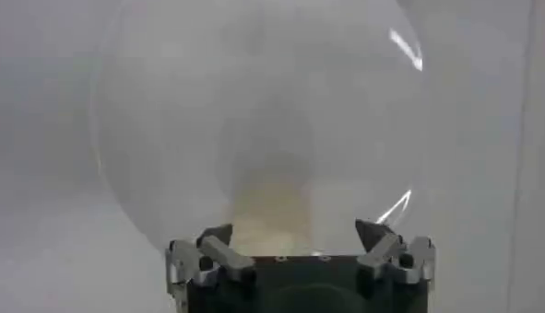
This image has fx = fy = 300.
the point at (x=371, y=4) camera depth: 0.28 m
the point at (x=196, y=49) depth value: 0.26 m
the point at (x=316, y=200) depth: 0.30 m
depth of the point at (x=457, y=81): 0.34 m
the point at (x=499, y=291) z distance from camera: 0.38 m
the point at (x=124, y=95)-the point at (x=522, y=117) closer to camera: The point at (x=124, y=95)
